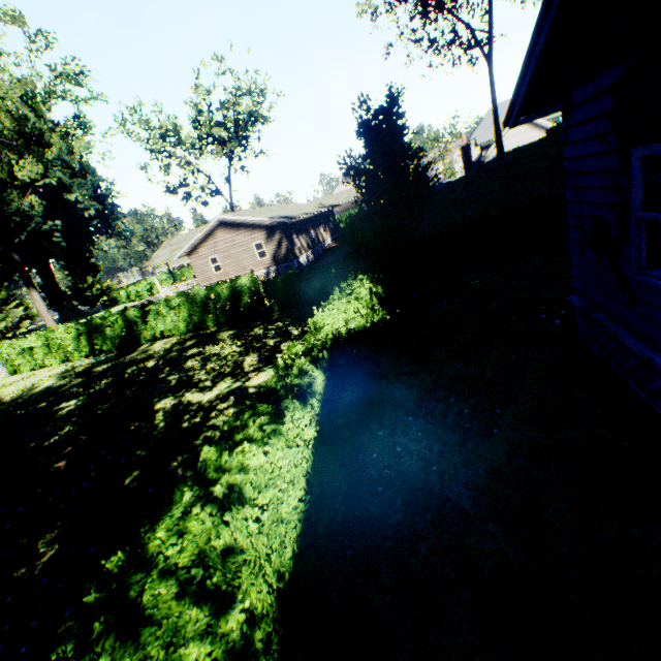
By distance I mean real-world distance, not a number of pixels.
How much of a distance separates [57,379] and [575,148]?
24.7 meters

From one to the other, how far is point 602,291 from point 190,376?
39.8 ft

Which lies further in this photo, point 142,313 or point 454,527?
point 142,313

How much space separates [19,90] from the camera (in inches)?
789

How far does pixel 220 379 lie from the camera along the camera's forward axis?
36.4ft

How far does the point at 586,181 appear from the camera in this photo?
5.13m

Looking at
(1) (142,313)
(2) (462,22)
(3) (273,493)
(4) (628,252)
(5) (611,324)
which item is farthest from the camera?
(2) (462,22)

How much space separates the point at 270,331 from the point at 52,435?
837 centimetres

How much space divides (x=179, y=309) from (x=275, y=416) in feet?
55.9

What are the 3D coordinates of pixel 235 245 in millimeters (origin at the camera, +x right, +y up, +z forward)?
(-8667, 7815, 30312)

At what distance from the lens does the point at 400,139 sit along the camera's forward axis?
16.3m

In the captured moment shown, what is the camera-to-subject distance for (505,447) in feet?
16.2

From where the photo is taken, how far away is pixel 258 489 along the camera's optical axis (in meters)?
3.14

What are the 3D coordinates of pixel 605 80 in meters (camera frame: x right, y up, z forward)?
(3.44, 3.13, 4.13)

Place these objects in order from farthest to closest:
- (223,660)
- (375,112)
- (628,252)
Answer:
(375,112) > (628,252) > (223,660)

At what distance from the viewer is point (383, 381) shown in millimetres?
7750

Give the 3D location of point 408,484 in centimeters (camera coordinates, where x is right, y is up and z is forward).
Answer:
(114, -226, 484)

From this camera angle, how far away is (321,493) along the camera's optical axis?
170 inches

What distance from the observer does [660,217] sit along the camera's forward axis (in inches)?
144

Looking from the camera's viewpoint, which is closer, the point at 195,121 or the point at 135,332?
the point at 135,332

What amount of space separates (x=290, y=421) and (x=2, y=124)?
104ft

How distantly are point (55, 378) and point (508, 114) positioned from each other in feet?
81.0
